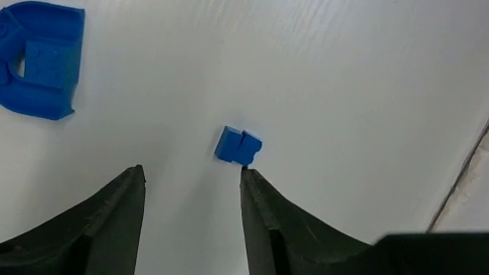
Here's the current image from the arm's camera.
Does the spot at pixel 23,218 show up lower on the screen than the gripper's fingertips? Yes.
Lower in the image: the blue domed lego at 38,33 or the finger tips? The finger tips are lower in the image.
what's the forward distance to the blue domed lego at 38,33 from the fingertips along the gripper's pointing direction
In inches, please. Looks like 2.2 in.
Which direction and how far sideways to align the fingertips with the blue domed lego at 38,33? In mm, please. Estimate: 66 mm left.
